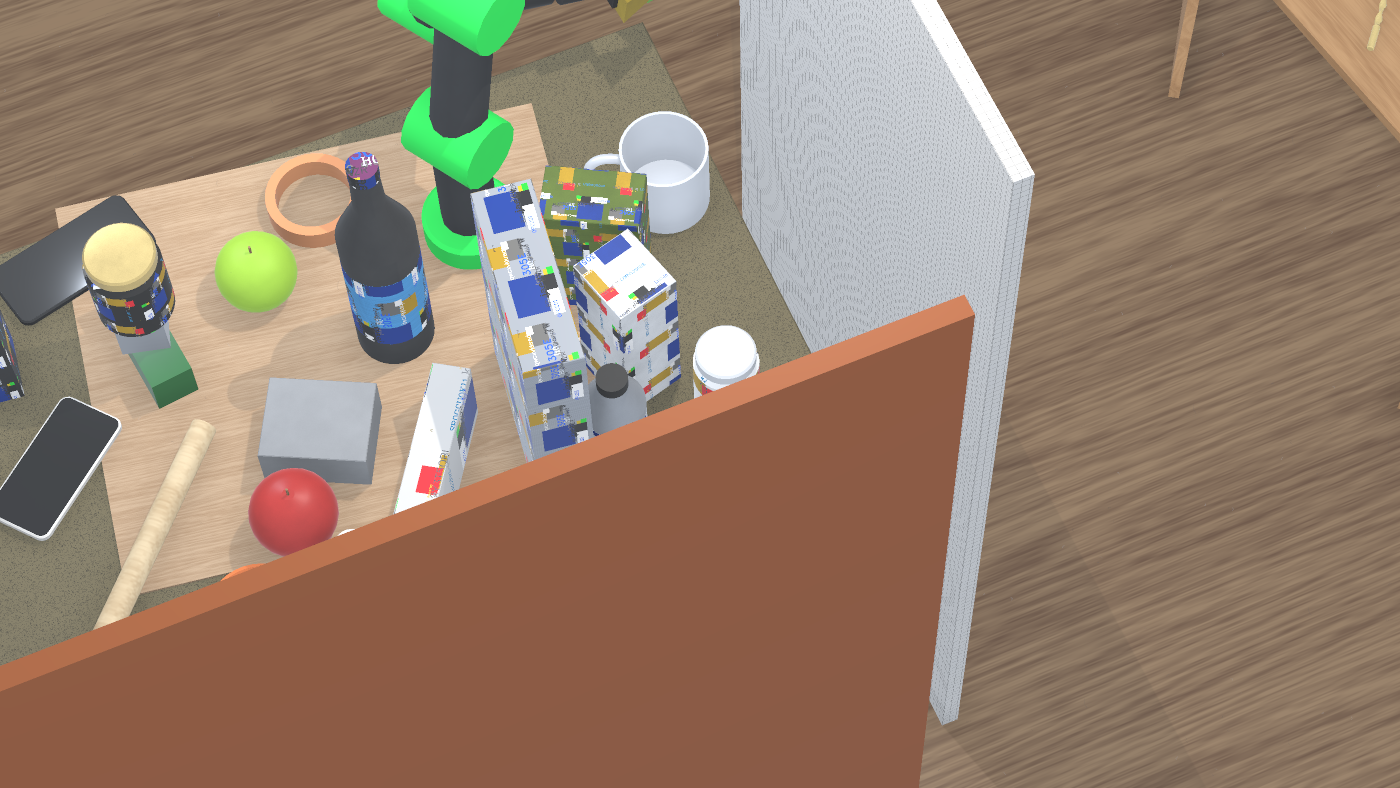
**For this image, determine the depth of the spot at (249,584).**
around 2.39 metres

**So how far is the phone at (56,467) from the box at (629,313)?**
around 0.59 metres

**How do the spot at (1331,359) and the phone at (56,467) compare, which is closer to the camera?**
the phone at (56,467)

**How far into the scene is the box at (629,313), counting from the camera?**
around 2.88 metres

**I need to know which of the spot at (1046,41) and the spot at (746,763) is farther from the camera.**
the spot at (1046,41)

